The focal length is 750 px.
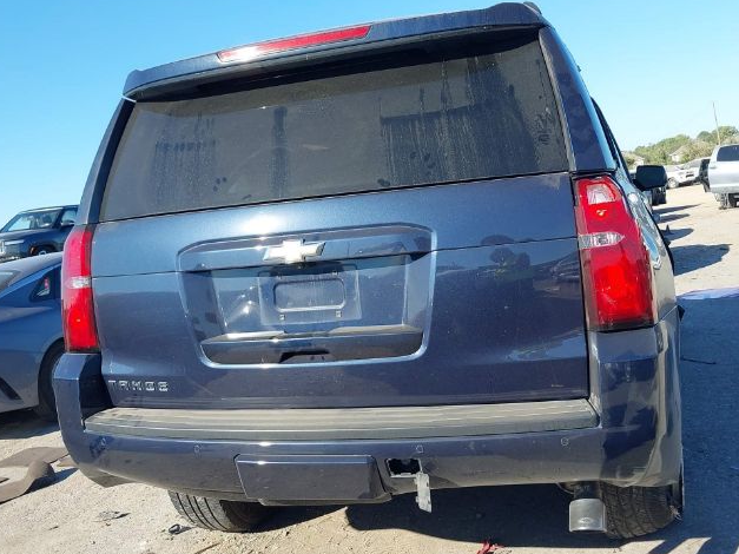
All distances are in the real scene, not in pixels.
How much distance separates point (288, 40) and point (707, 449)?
3.15m

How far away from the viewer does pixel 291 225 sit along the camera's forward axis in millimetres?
2736

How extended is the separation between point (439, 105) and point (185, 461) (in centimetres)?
162

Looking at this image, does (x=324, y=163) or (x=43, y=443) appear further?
(x=43, y=443)

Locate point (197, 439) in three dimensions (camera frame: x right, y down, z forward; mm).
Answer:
(-636, 598, 2794)

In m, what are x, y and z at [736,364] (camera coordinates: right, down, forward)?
(2.79, 0.67, 5.74)

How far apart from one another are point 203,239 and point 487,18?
1.32 m

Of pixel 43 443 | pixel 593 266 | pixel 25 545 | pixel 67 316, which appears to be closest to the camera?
pixel 593 266

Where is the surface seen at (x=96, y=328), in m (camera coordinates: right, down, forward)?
(-1.12, 0.21, 3.08)

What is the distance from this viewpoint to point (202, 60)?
9.64 feet

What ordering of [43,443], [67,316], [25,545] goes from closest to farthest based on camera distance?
[67,316] → [25,545] → [43,443]

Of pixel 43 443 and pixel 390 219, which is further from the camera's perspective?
pixel 43 443

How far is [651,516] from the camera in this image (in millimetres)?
3056

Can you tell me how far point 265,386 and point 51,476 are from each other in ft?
10.4

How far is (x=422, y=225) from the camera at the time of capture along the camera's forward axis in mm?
2599

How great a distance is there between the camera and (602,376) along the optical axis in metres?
2.46

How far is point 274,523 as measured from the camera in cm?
398

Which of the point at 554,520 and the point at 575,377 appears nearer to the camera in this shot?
the point at 575,377

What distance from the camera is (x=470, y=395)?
261 centimetres

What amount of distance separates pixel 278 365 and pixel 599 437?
3.77ft

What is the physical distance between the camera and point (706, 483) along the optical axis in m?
3.74

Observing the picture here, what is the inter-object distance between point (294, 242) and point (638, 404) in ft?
4.24

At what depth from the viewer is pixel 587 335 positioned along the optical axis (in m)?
2.51
